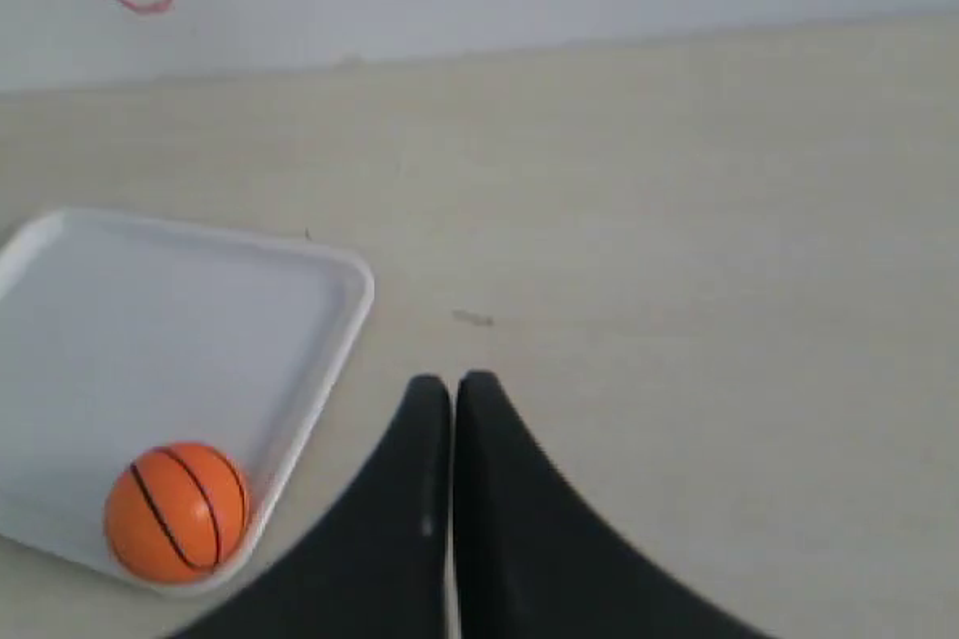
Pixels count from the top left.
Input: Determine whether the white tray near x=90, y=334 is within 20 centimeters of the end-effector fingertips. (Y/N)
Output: N
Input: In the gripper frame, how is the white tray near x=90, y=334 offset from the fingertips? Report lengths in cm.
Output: left: 21 centimeters, down: 15 centimeters, forward: 32 centimeters
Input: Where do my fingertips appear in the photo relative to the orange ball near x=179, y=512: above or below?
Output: above
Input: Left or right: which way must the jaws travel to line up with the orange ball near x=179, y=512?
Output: left
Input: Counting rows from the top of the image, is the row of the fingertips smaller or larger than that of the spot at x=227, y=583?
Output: smaller
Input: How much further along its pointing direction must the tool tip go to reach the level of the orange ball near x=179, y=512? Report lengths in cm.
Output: approx. 16 centimeters
